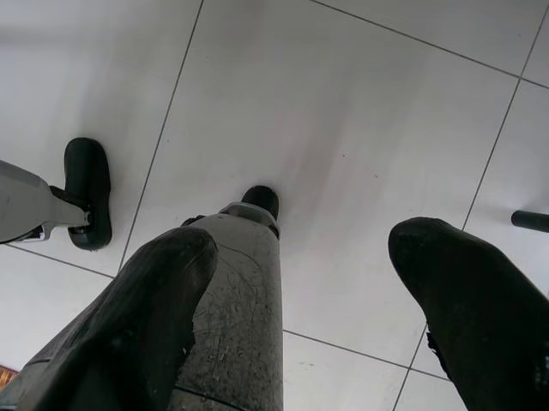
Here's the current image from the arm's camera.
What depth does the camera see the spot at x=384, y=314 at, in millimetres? It's about 606 mm away.
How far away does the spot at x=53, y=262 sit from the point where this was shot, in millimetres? Around 596 mm.
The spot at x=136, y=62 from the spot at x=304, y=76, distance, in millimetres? 272 mm or so.
